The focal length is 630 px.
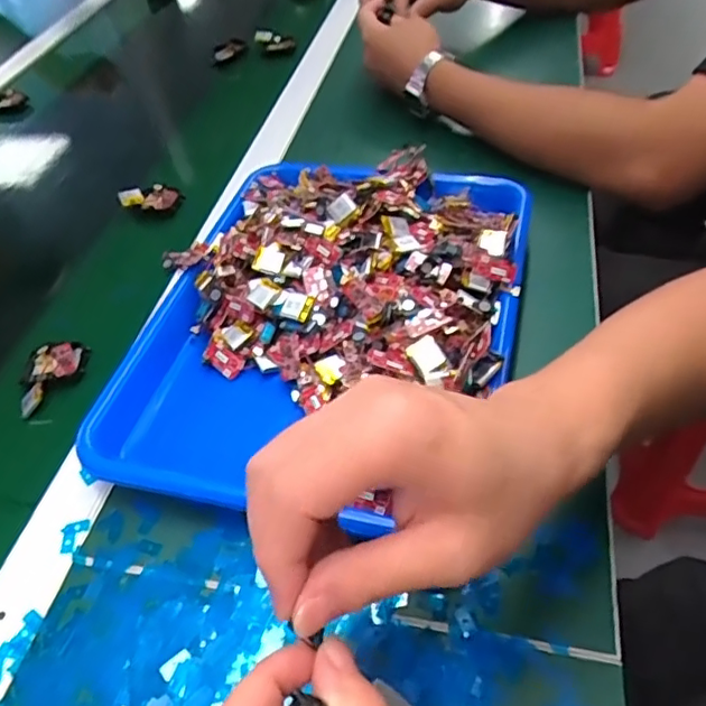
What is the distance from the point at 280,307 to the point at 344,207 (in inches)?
3.75

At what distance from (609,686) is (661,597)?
167 mm

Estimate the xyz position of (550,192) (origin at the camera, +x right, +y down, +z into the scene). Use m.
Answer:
(0.180, -0.146, 0.568)

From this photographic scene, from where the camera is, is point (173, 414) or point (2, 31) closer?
point (173, 414)

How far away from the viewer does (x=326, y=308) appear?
427mm

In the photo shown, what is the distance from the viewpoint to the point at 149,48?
3.451 ft

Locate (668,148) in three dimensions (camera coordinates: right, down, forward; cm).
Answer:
(25.8, -16.7, 51.2)

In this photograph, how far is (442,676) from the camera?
1.007ft

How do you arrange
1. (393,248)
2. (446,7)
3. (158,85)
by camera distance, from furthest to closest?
(158,85), (446,7), (393,248)

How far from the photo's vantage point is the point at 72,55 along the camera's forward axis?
1.064 m

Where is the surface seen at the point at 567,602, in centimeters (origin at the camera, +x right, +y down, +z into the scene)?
(11.3, 13.1, 32.8)

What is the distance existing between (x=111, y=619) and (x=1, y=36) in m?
1.206

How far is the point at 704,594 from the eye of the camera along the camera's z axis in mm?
435

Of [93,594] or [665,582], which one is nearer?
[93,594]

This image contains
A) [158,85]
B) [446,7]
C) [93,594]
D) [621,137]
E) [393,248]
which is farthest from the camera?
[158,85]

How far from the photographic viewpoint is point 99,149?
120.5 cm

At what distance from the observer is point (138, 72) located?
1.078 meters

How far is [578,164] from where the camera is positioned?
54.6 centimetres

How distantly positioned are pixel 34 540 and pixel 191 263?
0.702ft

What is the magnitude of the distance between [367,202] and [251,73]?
0.503 metres

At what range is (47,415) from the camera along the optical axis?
0.449 meters

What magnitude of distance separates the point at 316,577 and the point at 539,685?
165 millimetres
